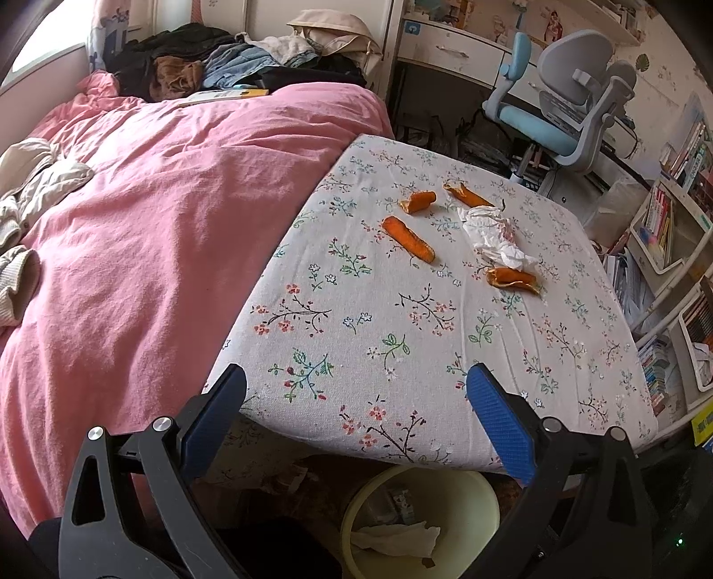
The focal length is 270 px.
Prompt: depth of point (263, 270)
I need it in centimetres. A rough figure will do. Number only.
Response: 24

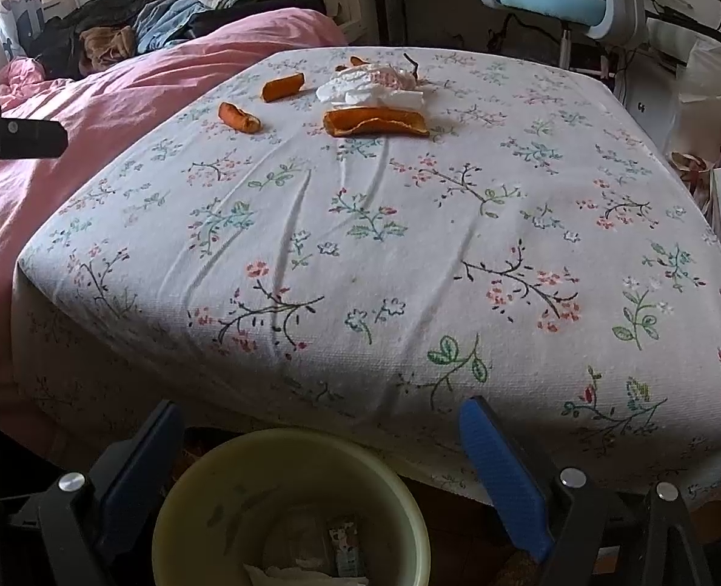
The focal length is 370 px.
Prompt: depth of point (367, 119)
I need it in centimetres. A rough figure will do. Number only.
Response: 25

